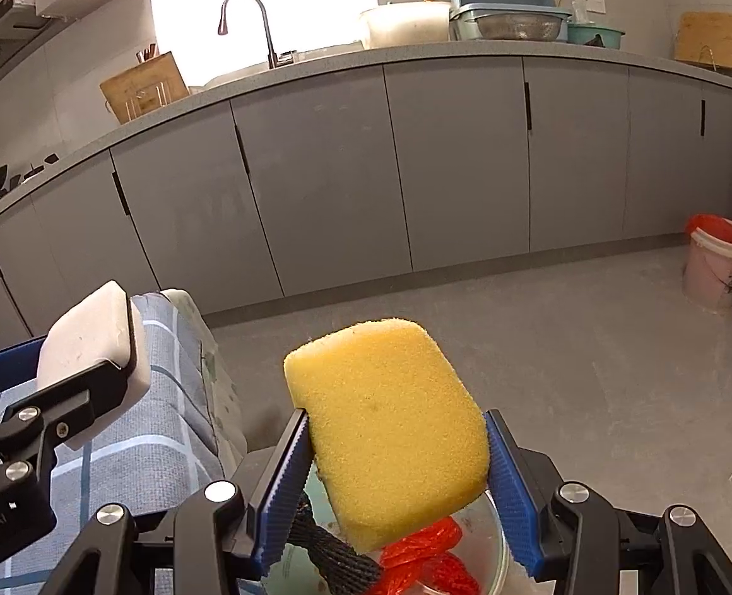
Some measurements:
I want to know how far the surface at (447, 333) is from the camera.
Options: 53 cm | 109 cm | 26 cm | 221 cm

109 cm

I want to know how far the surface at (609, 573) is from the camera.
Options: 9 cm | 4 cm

4 cm

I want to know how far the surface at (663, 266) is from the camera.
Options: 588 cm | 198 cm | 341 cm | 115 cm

115 cm

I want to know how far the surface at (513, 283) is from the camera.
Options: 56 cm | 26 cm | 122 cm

122 cm

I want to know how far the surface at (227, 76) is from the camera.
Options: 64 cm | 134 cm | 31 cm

134 cm

